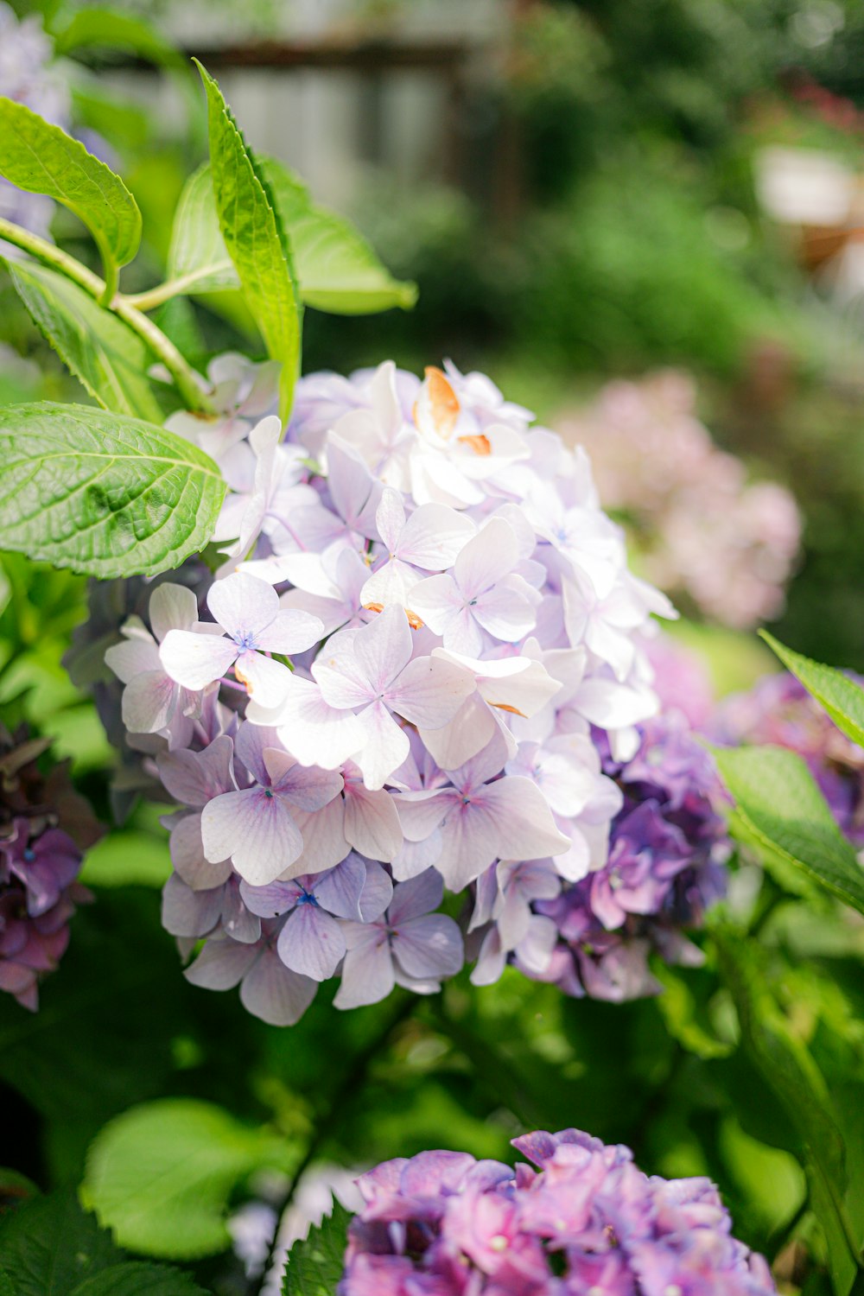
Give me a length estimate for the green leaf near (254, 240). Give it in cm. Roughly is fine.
Tip to tip, the green leaf near (254, 240) measures about 10 cm.
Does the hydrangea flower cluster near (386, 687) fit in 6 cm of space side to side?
no
